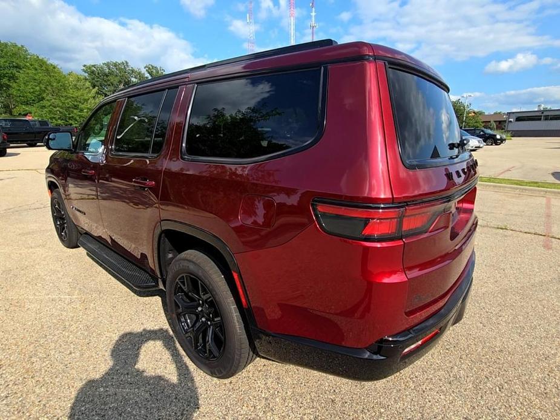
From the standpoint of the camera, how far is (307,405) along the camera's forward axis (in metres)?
1.94

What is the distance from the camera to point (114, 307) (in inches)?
116

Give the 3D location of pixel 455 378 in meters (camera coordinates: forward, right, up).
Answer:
(2.13, 1.14, -1.09)

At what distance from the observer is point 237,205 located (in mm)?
1743

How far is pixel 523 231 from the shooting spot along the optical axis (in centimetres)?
509

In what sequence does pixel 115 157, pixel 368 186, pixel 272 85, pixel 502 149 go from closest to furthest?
1. pixel 368 186
2. pixel 272 85
3. pixel 115 157
4. pixel 502 149

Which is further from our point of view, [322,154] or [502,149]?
[502,149]

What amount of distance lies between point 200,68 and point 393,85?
1360 mm

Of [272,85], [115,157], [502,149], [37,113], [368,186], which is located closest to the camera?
[368,186]

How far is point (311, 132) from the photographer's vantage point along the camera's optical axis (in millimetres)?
1551

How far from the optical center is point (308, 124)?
157cm

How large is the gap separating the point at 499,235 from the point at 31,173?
13032 millimetres

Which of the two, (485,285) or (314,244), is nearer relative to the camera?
(314,244)

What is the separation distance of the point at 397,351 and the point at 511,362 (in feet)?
4.46

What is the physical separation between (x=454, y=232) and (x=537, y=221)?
5141mm

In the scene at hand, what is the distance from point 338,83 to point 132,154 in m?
1.81

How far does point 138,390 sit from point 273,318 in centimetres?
105

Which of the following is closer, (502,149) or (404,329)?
(404,329)

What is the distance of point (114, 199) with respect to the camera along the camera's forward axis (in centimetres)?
279

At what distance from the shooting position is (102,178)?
2912 millimetres

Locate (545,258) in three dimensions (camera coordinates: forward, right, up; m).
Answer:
(4.04, 3.26, -0.60)

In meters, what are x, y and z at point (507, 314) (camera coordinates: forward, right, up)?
(2.85, 1.97, -0.91)

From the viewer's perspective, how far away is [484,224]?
5461 mm
